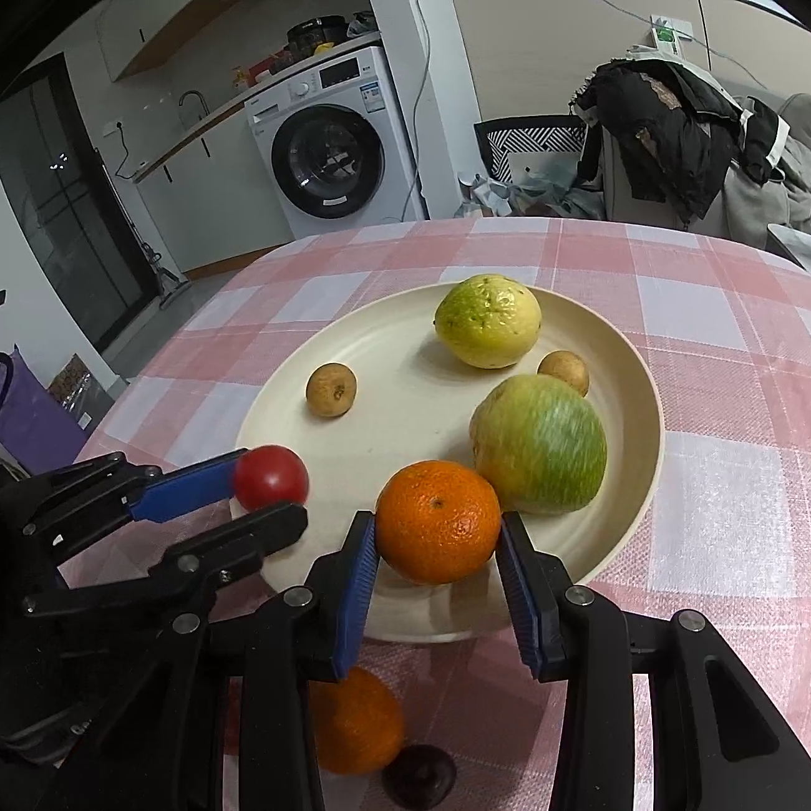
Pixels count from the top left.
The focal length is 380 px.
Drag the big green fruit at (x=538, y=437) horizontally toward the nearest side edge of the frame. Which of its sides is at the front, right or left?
Right
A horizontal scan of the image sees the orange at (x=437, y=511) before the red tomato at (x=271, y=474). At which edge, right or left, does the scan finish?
Left
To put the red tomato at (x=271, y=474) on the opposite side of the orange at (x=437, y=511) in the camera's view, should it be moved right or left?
Right
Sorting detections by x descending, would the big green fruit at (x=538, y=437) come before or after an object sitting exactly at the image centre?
Before
